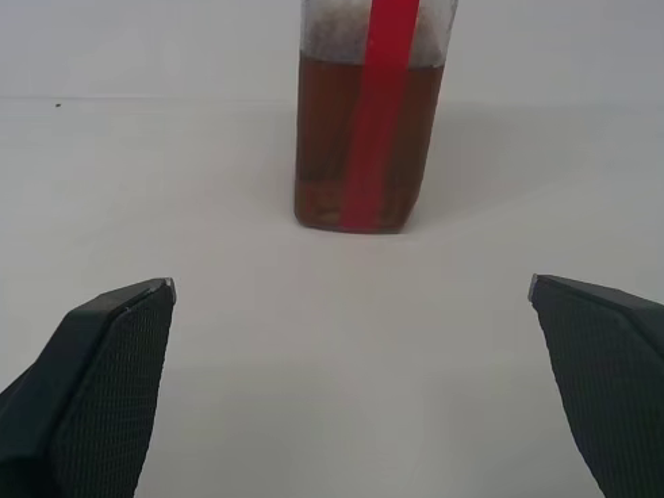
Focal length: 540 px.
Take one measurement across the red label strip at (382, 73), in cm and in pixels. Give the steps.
Real size ≈ 1.3 cm
Edge pixels: (362, 71), (406, 77)
Size in pixels = sqrt((406 - 362)^2 + (77 - 71)^2) = 44 px
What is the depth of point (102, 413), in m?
0.07
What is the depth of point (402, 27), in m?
0.14
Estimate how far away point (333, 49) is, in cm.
15.0
